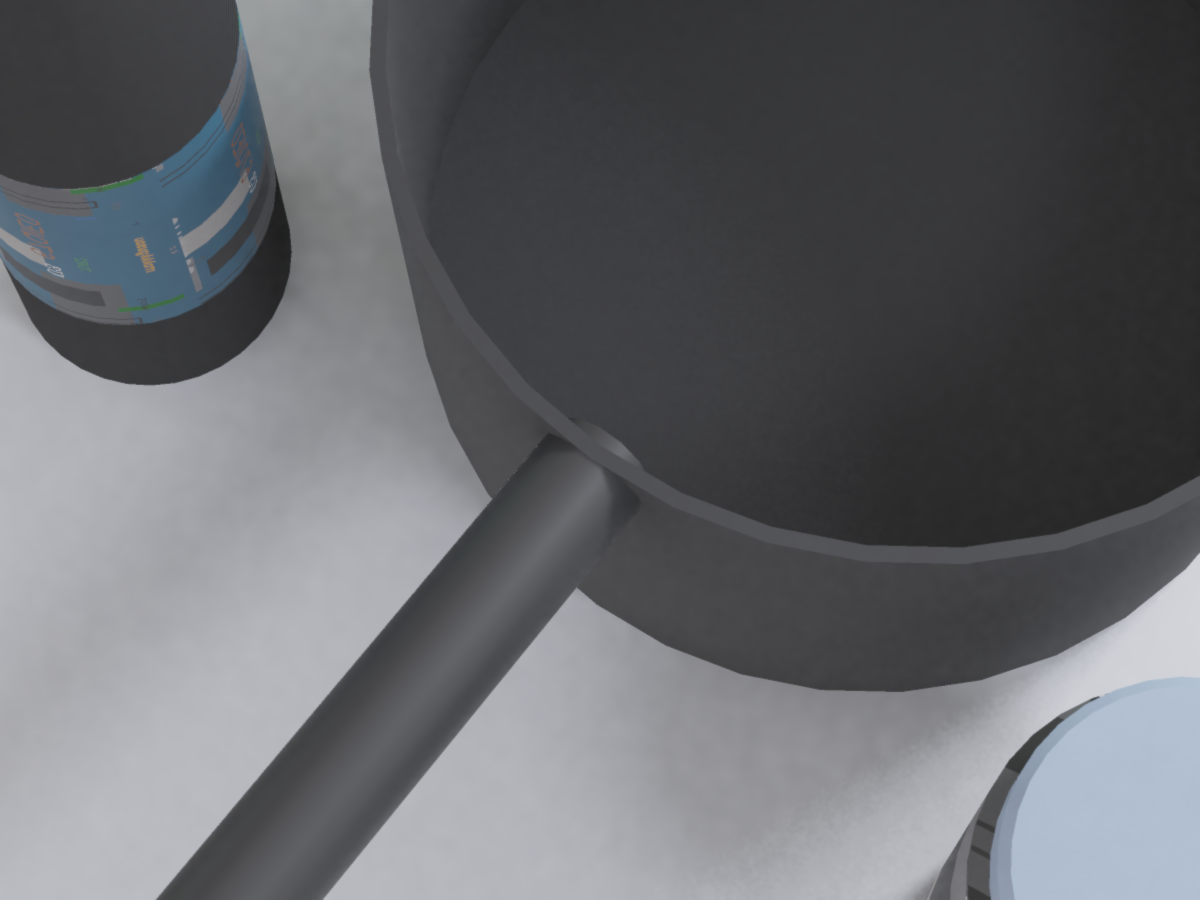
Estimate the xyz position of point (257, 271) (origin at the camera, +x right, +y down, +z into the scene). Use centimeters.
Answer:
(-7.1, -3.7, 68.4)

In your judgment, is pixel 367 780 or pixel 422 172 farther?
pixel 422 172

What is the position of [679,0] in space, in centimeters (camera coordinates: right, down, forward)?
(1.8, -9.9, 73.1)

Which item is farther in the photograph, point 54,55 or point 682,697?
point 682,697

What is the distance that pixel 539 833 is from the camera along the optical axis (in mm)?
681

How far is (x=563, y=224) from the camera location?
716 millimetres

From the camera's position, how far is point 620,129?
0.722 m

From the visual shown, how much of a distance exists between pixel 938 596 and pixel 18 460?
0.212 metres

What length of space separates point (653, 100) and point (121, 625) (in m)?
0.162

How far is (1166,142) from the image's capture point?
0.722 metres

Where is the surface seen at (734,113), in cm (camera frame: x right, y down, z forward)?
(2.9, -7.4, 72.4)

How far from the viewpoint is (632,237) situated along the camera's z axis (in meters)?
0.715

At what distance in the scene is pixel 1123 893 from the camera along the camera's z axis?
542 mm

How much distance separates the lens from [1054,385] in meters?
0.706

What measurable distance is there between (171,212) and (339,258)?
0.098 metres

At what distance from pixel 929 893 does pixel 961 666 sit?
0.161ft

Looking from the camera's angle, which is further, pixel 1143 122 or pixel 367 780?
pixel 1143 122

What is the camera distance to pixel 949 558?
0.580 m

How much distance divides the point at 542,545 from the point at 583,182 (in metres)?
0.160

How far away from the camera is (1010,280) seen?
2.338ft

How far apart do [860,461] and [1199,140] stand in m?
0.105
